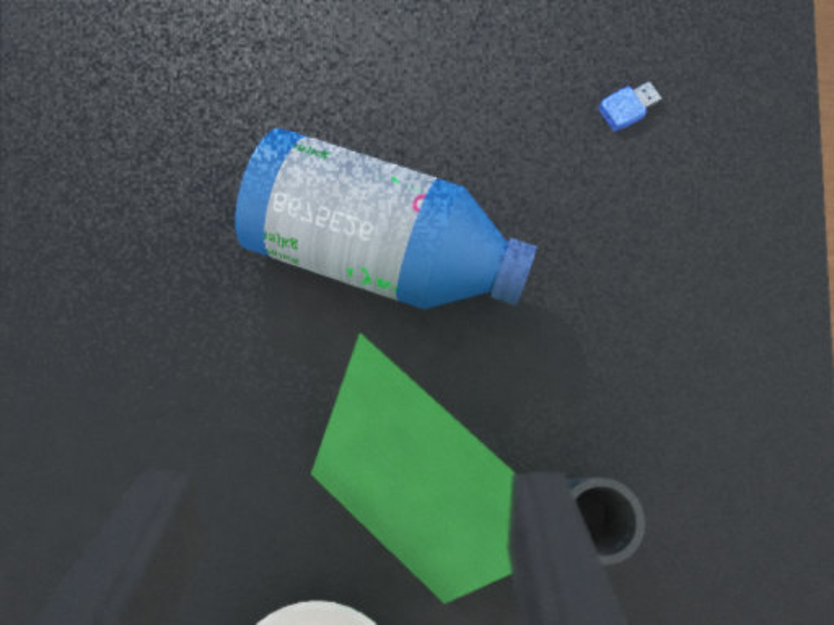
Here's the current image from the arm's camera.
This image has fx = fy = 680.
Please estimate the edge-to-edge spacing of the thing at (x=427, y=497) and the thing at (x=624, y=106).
~18.6 centimetres
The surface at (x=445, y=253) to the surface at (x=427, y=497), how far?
~10.8 centimetres
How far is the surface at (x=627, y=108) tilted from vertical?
~89°
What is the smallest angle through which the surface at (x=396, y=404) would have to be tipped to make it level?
~68°
